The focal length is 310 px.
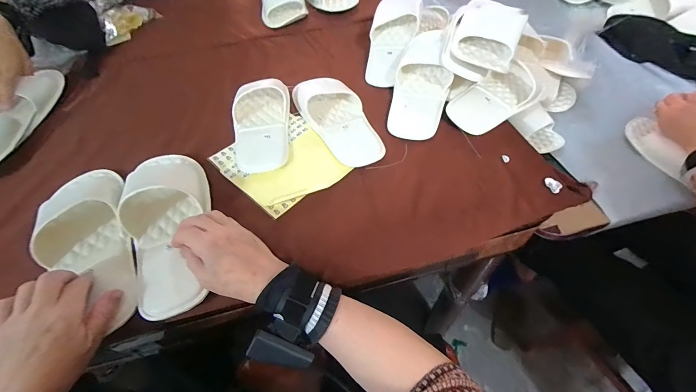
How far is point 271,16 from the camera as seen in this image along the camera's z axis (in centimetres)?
75.3

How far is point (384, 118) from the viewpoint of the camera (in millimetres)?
524

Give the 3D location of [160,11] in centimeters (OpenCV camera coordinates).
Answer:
(-49.8, -49.0, 83.0)

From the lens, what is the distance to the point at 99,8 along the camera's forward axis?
76.0cm

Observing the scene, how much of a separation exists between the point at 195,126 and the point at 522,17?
0.563 metres

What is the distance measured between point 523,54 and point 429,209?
0.475 meters

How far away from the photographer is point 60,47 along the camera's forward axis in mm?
687

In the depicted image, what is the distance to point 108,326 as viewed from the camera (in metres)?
0.332

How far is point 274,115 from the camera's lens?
0.542 meters

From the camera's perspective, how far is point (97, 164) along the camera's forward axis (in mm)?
515

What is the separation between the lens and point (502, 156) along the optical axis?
0.469 meters

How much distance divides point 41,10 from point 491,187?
89.1cm

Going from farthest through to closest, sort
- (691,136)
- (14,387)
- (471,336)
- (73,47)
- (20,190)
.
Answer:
(471,336)
(73,47)
(691,136)
(20,190)
(14,387)

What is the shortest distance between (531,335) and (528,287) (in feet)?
0.522

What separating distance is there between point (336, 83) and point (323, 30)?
0.243 metres

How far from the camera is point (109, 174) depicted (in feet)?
1.561

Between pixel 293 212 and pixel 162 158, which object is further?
pixel 162 158

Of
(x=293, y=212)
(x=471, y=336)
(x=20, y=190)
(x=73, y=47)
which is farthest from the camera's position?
(x=471, y=336)

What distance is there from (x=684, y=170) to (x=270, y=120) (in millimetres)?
712

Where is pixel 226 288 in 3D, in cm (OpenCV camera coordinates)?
(-12.8, 9.7, 32.8)

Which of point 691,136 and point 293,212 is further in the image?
point 691,136

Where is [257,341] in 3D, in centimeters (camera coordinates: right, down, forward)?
(-9.4, 15.2, 32.5)

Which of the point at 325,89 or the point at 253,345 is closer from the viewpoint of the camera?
the point at 253,345
